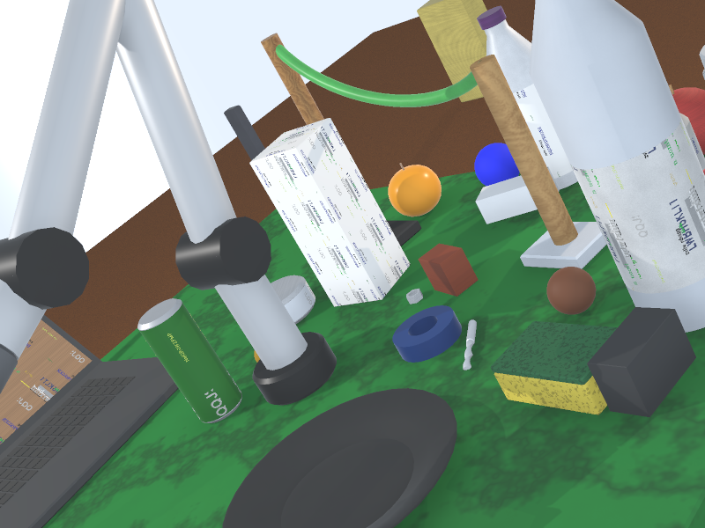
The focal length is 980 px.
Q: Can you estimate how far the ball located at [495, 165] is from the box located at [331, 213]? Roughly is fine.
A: 24 cm
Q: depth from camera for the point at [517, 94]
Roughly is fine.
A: 108 cm
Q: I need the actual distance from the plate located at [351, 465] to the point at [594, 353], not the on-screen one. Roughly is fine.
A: 23 cm
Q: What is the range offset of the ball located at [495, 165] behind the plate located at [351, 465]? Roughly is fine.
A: 35 cm
